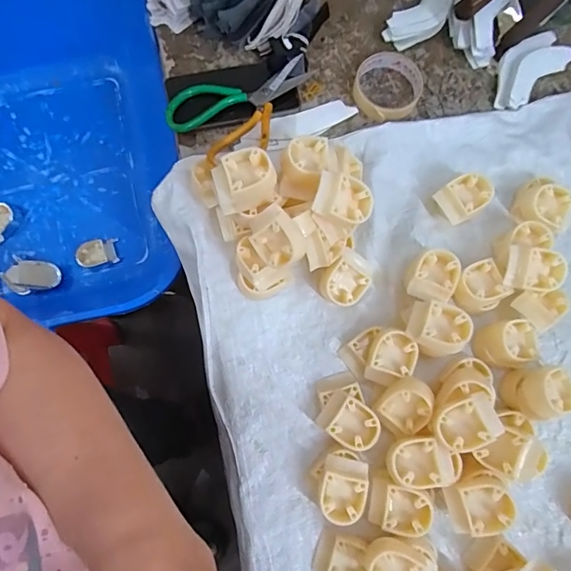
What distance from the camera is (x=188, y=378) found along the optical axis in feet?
3.771

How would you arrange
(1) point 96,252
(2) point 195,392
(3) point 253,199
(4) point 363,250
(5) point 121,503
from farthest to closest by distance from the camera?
(2) point 195,392 > (1) point 96,252 > (4) point 363,250 > (3) point 253,199 > (5) point 121,503

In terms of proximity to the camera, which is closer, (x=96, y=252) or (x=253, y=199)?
(x=253, y=199)

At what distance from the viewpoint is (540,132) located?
0.563m

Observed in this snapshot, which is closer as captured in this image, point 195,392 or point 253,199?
point 253,199

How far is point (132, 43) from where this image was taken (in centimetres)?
80.6

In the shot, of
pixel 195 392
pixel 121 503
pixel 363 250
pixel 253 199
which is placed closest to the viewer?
pixel 121 503

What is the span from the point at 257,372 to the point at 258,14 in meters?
0.433

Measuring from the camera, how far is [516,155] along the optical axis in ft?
1.847

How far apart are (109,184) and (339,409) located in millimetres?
597

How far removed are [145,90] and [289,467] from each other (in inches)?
28.88

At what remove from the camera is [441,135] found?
562 millimetres

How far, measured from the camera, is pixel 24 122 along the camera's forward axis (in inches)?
32.29

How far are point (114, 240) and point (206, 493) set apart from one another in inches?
28.34

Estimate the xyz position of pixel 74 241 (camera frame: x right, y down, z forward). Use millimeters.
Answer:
(-380, -79, 785)

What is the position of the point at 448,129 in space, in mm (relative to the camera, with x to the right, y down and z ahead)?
(209, -199, 563)

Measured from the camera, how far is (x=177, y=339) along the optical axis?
1.213 m

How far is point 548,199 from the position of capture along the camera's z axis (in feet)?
1.693

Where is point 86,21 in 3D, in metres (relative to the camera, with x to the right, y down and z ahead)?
(-0.359, -0.475, 0.787)

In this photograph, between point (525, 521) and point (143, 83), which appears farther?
point (143, 83)

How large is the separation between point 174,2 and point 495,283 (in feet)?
1.722

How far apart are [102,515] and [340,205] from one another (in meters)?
0.334

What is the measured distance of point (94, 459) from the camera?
220 mm
